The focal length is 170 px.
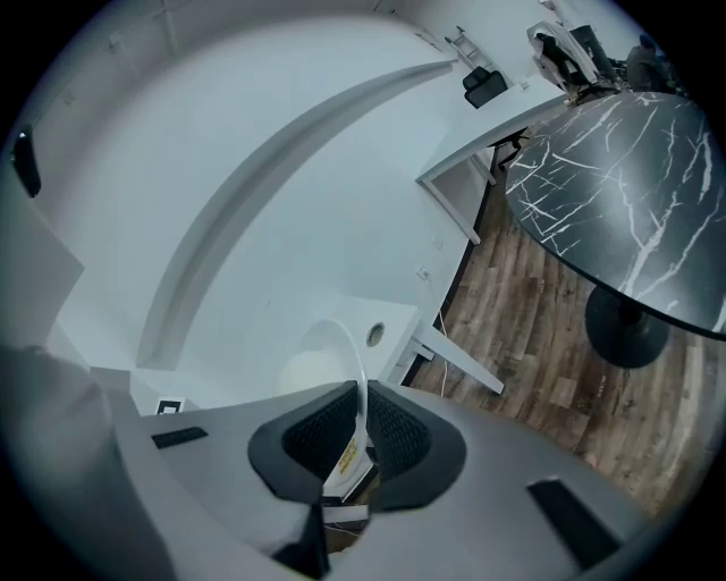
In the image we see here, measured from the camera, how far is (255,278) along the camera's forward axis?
72.2 centimetres

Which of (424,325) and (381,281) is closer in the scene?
(424,325)

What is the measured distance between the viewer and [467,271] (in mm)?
1182

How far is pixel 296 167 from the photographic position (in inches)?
29.58

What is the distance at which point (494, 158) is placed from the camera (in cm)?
147.3

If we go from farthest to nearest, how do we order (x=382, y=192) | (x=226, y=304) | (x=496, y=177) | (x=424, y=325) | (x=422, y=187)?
(x=496, y=177), (x=422, y=187), (x=382, y=192), (x=226, y=304), (x=424, y=325)

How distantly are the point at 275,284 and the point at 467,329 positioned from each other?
3.649 feet

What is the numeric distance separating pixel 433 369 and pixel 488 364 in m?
0.333

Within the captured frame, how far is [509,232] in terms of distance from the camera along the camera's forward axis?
1004 millimetres

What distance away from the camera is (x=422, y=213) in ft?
3.493

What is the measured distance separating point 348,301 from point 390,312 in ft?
1.111

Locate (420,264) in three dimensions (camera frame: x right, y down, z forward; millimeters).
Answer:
(362, -185, 1069)

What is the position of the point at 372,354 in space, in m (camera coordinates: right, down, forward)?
(0.019, 0.140, 0.379)

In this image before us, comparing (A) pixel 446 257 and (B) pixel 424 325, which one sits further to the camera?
(A) pixel 446 257

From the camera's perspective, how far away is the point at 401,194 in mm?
997

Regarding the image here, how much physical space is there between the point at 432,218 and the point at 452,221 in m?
0.210

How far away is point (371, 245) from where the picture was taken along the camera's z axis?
0.937 meters

